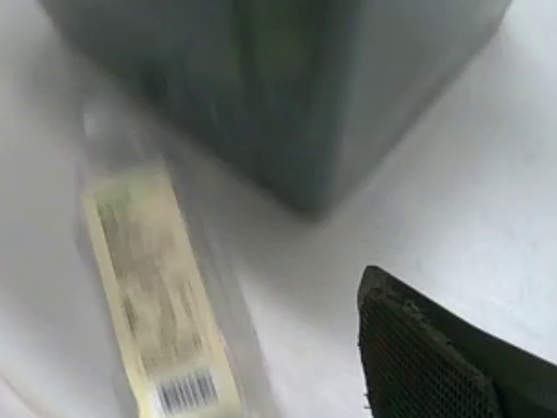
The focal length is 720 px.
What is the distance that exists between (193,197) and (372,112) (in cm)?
16.7

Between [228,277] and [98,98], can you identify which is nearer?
[228,277]

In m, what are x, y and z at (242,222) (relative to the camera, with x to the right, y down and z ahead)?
(-0.024, 0.009, 0.464)

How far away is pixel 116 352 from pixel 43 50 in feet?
0.77

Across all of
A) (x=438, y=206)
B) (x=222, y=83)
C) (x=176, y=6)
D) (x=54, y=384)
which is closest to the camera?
(x=176, y=6)

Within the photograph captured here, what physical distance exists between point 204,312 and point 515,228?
207 mm

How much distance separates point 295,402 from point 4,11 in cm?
35.9

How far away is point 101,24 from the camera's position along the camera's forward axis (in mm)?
397

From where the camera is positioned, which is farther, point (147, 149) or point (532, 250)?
point (147, 149)

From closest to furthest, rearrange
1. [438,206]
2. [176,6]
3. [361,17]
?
[361,17]
[176,6]
[438,206]

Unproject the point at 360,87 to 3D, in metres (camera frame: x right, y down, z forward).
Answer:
(0.032, -0.048, 0.292)

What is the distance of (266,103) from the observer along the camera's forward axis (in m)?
0.32

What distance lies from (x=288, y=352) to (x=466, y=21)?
0.692 ft

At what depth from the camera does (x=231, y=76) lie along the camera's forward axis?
0.32 meters

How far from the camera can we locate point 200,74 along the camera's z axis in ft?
1.14

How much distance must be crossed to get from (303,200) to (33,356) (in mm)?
195

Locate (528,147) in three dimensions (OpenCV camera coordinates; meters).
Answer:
(0.156, -0.039, 0.475)

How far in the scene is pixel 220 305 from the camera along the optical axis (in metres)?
0.45

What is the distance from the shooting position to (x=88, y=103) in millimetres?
499

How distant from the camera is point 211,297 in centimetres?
44.9

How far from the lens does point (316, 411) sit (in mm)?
424

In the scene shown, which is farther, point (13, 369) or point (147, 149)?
point (147, 149)

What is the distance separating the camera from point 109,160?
0.48 m
